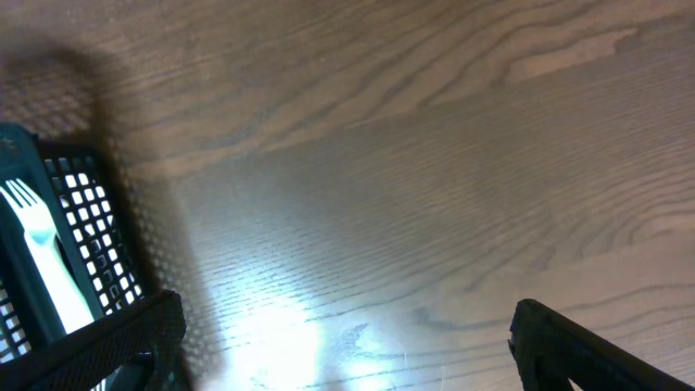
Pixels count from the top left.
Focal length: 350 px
(1) The surface at column 672, row 236 — depth, in m?
Solution: 0.339
(2) is the surface at column 333, row 295 nearer to camera compared to the surface at column 72, row 241
Answer yes or no.
Solution: no
(3) If I'm looking through this camera, how far away is the surface at column 674, row 260, in m?
Solution: 0.343
(4) So how far away from us is the surface at column 50, row 169 in this picture, in m?
Solution: 0.225
(5) Tell me the distance between the camera and the surface at column 162, row 173. (in m)
Solution: 0.302
